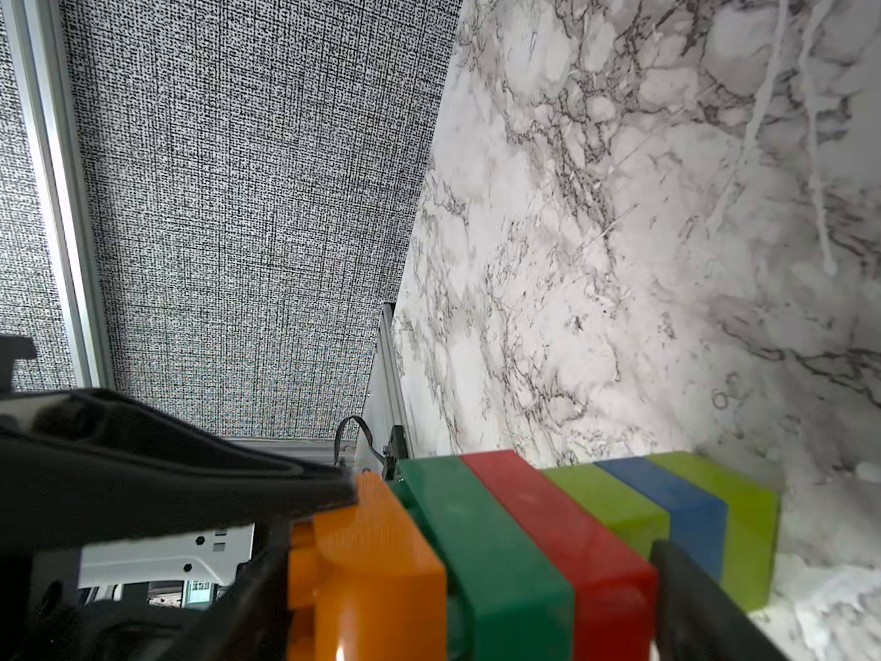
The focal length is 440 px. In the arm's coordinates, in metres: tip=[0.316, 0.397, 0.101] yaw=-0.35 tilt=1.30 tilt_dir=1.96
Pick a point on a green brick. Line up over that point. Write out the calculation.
Green brick: pixel (603, 495)
Where the gripper would land: (756, 556)
Gap right in the image ≈ 0.000 m
Gap up in the image ≈ 0.015 m
Image right, in the arm's axes = (cos(yaw), sin(yaw)) = (cos(-0.35), sin(-0.35)) = (0.939, -0.343)
Image up, in the arm's axes = (-sin(yaw), cos(yaw)) = (0.343, 0.939)
Move = gap right * image right + gap up * image up = 0.000 * (0.939, -0.343) + 0.015 * (0.343, 0.939) = (0.005, 0.014) m
Goal = tip + move = (0.316, 0.397) + (0.005, 0.014) = (0.321, 0.411) m
Length of the move = sqrt(0.005^2 + 0.014^2) = 0.015 m
Lined up before the move (within 0.02 m)? 0.015 < 0.02, so yes
